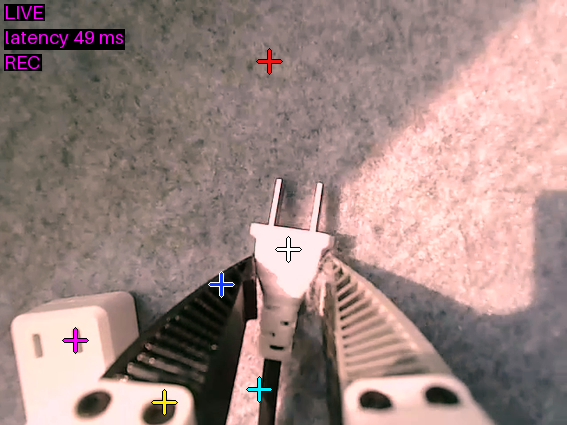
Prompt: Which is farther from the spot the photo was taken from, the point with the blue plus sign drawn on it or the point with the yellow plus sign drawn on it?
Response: point with the blue plus sign drawn on it

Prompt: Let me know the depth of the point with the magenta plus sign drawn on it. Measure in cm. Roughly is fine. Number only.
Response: 11

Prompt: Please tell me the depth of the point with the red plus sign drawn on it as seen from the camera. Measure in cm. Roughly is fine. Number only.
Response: 13

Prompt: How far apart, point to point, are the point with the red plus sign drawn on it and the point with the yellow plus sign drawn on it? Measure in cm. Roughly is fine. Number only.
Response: 10

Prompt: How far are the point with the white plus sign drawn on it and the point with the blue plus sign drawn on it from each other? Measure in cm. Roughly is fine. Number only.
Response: 2

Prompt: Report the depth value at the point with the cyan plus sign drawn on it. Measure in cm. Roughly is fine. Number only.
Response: 13

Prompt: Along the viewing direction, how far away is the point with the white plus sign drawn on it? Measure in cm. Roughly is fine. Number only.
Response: 12

